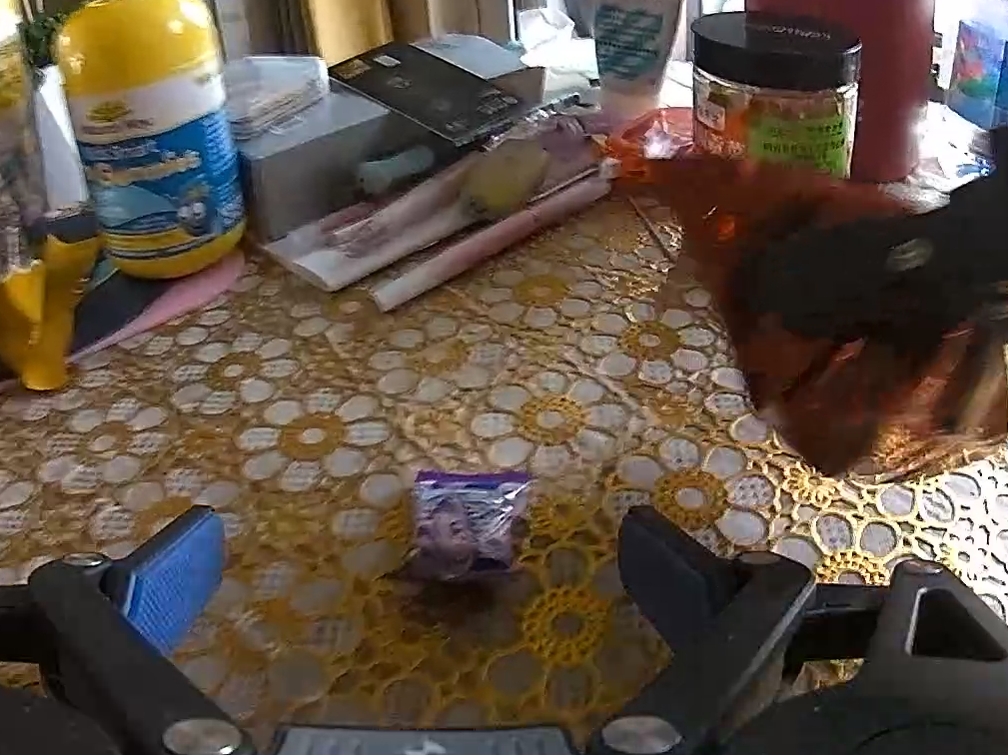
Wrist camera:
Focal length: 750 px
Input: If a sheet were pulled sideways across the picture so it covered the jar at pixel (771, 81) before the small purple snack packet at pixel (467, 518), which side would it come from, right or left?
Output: right
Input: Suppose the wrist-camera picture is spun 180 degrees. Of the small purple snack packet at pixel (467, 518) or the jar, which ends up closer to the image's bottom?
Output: the jar
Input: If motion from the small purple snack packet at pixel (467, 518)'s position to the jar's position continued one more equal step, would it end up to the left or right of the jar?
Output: right
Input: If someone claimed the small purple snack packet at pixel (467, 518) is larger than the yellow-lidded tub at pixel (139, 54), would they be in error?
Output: yes
